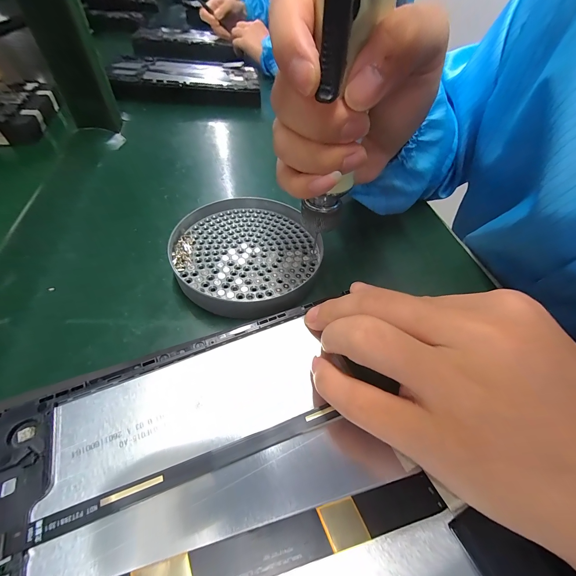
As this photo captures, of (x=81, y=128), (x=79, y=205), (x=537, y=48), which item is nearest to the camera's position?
(x=537, y=48)

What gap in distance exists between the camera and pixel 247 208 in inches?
9.42

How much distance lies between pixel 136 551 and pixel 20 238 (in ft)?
0.744

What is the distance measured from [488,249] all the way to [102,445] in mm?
288

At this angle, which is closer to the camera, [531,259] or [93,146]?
[531,259]

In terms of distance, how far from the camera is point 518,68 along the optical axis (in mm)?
188

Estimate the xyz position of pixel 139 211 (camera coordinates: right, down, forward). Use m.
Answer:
(-0.137, -0.070, 0.241)

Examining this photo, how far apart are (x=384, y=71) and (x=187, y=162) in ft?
0.864

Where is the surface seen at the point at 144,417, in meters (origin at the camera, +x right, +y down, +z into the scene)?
(-0.063, 0.057, 0.115)

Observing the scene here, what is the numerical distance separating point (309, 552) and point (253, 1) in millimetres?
1046

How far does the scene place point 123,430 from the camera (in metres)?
0.111

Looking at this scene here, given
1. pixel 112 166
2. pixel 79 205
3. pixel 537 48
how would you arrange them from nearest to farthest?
pixel 537 48 < pixel 79 205 < pixel 112 166

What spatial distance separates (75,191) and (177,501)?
0.910ft

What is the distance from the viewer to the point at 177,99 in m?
0.403

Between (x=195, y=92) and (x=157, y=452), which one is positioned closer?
(x=157, y=452)

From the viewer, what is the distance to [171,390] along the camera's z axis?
0.407ft

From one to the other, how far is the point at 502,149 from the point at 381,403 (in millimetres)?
238

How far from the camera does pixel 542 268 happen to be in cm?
17.3

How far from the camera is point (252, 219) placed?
23.2 centimetres

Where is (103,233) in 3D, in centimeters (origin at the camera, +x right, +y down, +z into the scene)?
(-15.5, -4.6, 22.0)

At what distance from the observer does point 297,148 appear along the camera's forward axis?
0.129m

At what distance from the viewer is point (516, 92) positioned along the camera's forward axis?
192 mm

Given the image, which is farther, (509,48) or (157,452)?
(509,48)
